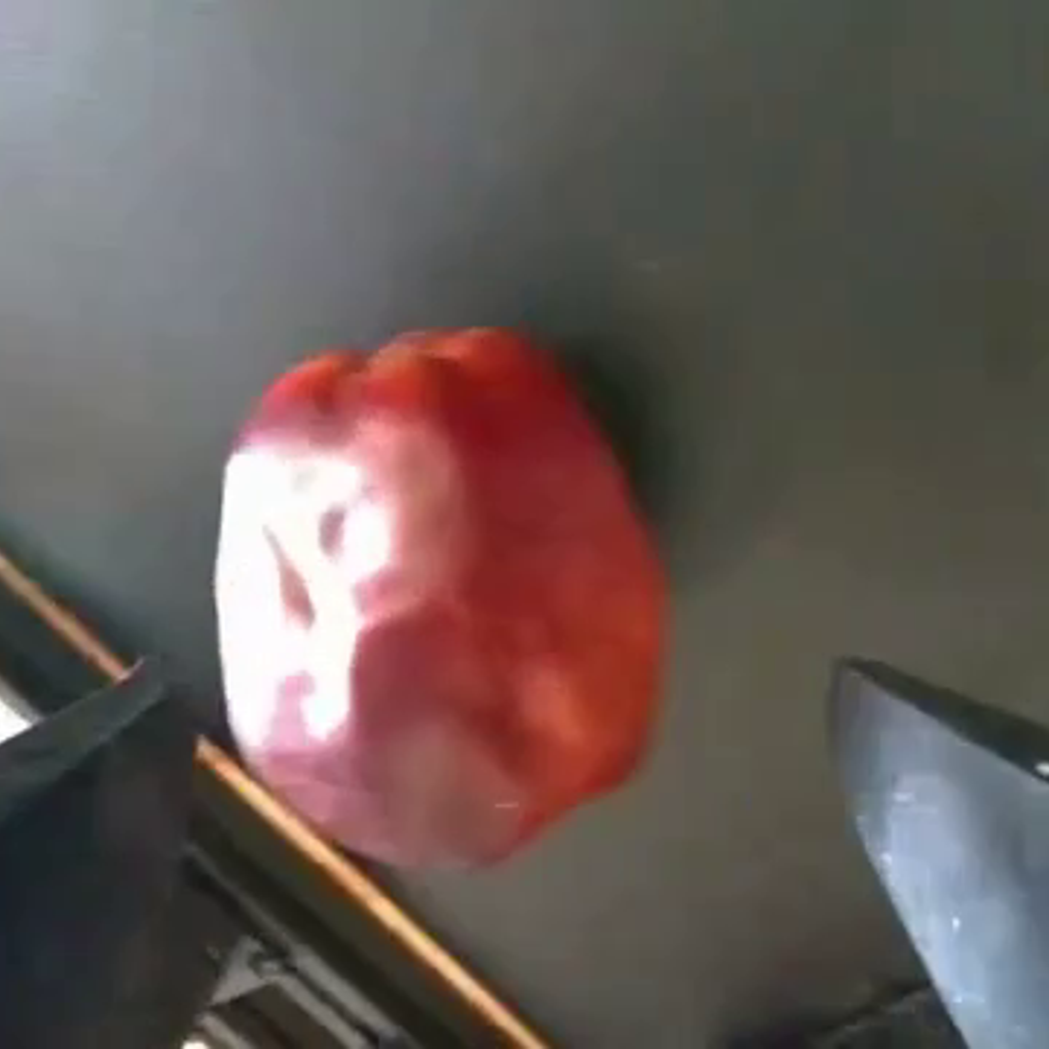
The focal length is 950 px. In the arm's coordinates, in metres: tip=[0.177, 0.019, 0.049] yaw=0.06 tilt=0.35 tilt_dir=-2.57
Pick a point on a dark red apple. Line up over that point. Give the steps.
Dark red apple: pixel (441, 595)
Spot straight below the gripper: (561, 592)
Error right in the picture ≈ -0.015 m
Error up in the picture ≈ 0.003 m
Picture right, in the arm's axes = (cos(yaw), sin(yaw)) = (cos(0.06), sin(0.06)) = (0.998, 0.060)
Picture up, in the arm's axes = (-sin(yaw), cos(yaw)) = (-0.060, 0.998)
Move = error right * picture right + error up * picture up = -0.015 * (0.998, 0.060) + 0.003 * (-0.060, 0.998) = (-0.015, 0.002) m
Goal = tip + move = (0.177, 0.019) + (-0.015, 0.002) = (0.162, 0.021) m
Distance to move = sqrt((-0.015)^2 + 0.002^2) = 0.015 m
Lined up already (within 0.02 m)? 0.015 < 0.02, so yes
